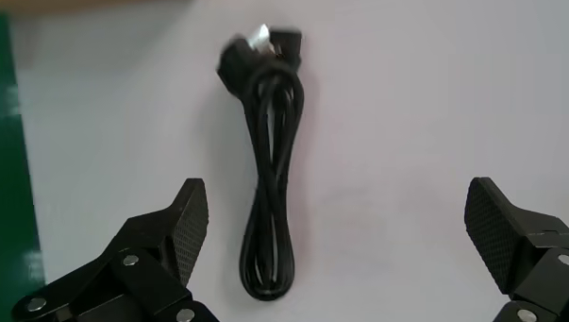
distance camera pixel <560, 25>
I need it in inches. I'd estimate 9.5 in.
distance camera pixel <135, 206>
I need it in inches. I'd estimate 15.1 in.
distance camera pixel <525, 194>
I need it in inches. I'd estimate 10.4 in.
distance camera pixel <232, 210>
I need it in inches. I'd estimate 13.6 in.
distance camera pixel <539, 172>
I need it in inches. I'd estimate 10.1 in.
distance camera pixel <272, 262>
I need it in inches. I'd estimate 12.1 in.
